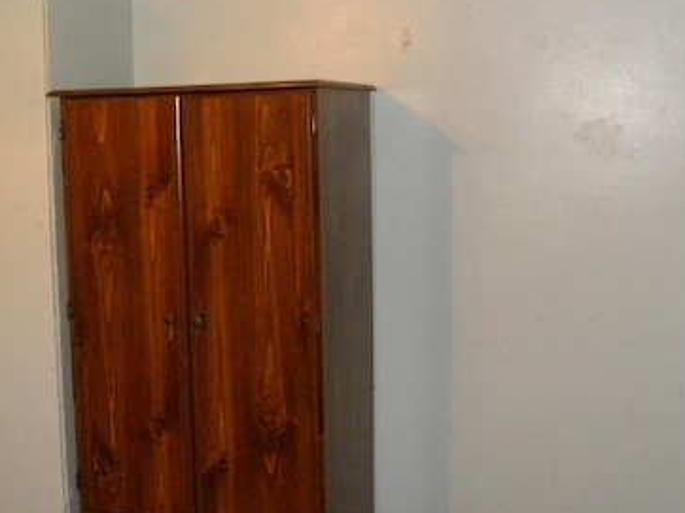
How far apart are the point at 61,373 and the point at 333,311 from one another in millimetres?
850

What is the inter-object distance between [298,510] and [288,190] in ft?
2.78

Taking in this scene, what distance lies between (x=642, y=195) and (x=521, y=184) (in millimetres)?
323

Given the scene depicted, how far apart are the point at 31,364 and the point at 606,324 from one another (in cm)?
168

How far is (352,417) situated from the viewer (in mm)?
2565

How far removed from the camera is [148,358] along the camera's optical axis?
240cm

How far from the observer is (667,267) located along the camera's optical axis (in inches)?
99.7

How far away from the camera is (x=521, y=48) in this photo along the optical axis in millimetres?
2534

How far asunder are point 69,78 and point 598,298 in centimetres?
166

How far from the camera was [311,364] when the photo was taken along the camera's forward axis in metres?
2.28

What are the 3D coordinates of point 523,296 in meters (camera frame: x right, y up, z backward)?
(0.52, -0.11, -2.63)

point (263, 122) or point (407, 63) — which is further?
point (407, 63)

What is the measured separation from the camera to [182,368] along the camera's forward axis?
2374 millimetres

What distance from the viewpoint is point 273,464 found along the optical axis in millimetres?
2353

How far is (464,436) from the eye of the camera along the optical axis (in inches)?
107

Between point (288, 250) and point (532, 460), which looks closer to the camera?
point (288, 250)

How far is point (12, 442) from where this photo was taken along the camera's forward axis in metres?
2.62

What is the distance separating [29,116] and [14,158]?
0.44ft

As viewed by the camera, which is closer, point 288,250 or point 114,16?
point 288,250

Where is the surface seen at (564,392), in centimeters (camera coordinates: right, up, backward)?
(64, -39, -264)

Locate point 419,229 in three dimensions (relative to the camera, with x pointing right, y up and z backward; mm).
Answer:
(226, 81, -2666)
